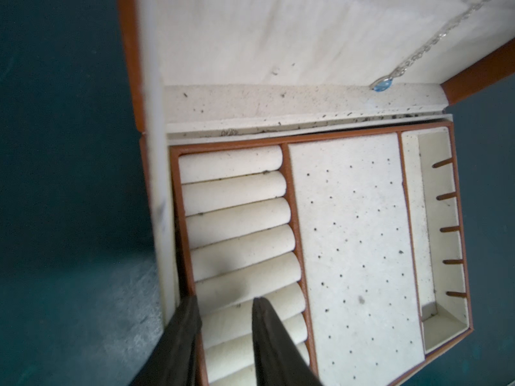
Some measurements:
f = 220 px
### How far is the small blue pendant near (383, 85) displaced sideways from the gripper fingers? Use a full sentence.
The side-to-side move that centers the gripper on the small blue pendant near (383, 85) is 9.9 centimeters to the right.

### How far past the fingertips, in the pointing direction, is the small blue pendant near (383, 85)? Use a full sentence.
The along-axis distance from the fingertips to the small blue pendant near (383, 85) works out to 8.5 centimeters.

